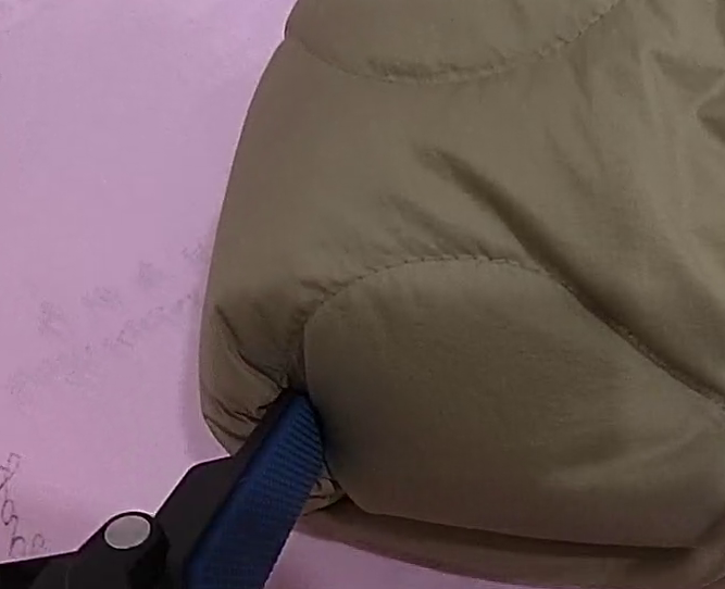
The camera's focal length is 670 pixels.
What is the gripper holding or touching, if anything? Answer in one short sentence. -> It is gripping the edge of a padded, stitched olive-brown fabric item.
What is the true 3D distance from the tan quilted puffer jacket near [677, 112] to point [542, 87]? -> 21 millimeters
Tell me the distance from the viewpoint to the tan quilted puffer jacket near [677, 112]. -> 88 millimeters
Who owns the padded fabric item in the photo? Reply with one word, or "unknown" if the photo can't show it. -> Unknown
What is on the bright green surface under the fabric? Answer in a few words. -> The surface is pink, not green.
